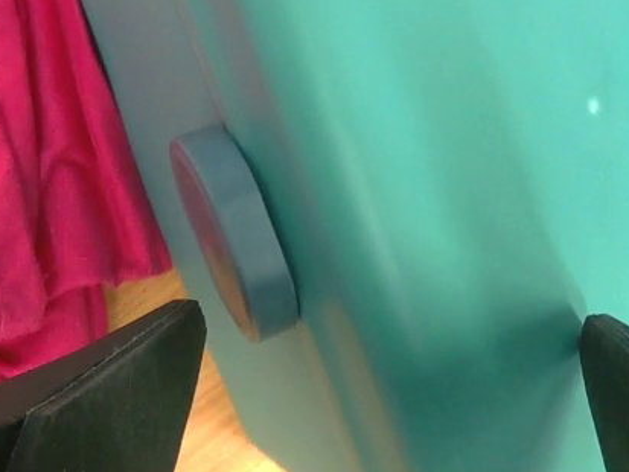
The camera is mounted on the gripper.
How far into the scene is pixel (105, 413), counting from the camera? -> 104 mm.
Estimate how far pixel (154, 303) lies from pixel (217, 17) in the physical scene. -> 154 mm.
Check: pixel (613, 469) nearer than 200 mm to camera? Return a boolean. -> True
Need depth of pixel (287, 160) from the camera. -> 121 mm.
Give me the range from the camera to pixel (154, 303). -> 256 mm.
